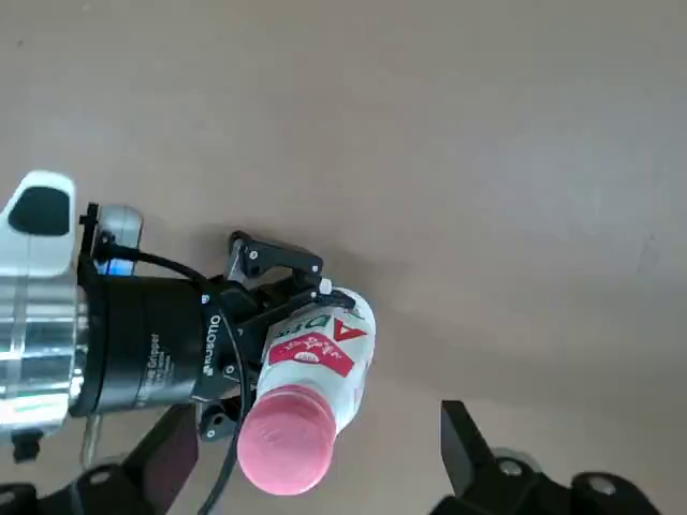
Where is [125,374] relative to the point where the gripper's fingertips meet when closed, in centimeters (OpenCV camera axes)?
(-10.0, 0.2, 4.8)

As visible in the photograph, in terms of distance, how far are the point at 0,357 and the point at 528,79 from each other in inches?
15.16

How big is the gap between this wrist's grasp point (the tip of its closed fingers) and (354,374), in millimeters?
87

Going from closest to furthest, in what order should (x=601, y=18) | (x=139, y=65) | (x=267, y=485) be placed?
(x=267, y=485)
(x=601, y=18)
(x=139, y=65)

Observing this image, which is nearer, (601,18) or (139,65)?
(601,18)

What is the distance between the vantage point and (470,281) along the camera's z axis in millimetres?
358

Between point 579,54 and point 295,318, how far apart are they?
307 mm

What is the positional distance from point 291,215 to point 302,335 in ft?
0.477

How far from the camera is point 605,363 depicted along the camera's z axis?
0.357m

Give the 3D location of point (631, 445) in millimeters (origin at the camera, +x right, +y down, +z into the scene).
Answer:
(252, 164, 363)

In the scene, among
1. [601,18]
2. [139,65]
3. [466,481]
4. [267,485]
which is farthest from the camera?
[139,65]

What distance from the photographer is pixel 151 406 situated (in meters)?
0.218

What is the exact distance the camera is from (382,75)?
1.135 ft

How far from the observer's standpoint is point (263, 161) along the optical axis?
0.361 metres

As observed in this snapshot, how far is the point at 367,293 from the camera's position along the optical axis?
0.366 m

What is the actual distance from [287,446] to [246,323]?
3.82 inches

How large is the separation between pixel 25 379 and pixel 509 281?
332 millimetres

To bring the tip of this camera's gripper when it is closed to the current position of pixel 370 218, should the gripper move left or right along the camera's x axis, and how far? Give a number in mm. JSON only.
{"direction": "right", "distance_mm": 31}

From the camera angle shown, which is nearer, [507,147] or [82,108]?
[507,147]

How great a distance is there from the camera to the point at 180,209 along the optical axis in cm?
37.1

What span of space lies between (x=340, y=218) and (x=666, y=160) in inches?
10.64

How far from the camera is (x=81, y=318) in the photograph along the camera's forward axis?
0.653 ft

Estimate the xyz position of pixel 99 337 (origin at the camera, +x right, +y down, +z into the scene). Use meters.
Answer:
(-0.119, 0.038, 0.200)

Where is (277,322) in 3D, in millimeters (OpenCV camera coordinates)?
(-45, 42, 275)

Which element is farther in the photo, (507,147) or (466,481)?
(507,147)

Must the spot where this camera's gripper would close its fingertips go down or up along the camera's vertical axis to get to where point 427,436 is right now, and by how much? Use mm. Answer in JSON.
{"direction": "down", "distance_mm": 106}

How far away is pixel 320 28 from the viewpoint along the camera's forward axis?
34.6 centimetres
